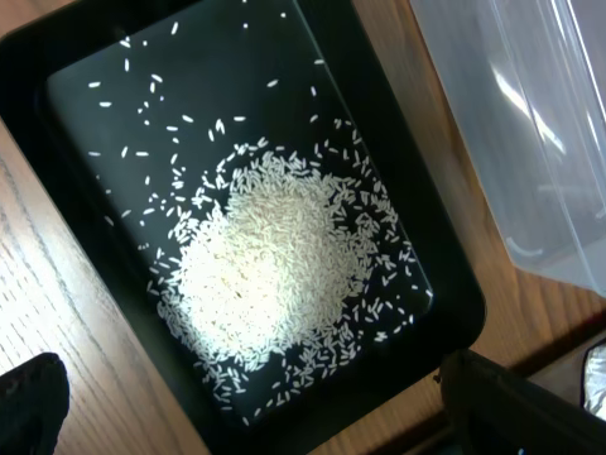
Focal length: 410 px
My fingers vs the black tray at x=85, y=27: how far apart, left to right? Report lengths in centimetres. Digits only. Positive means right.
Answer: -8.5
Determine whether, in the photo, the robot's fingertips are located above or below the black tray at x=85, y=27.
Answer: below
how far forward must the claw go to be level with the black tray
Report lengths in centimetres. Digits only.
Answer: 16.2
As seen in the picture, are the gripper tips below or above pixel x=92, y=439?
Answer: above
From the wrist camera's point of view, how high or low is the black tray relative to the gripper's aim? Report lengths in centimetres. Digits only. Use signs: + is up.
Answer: 7.3
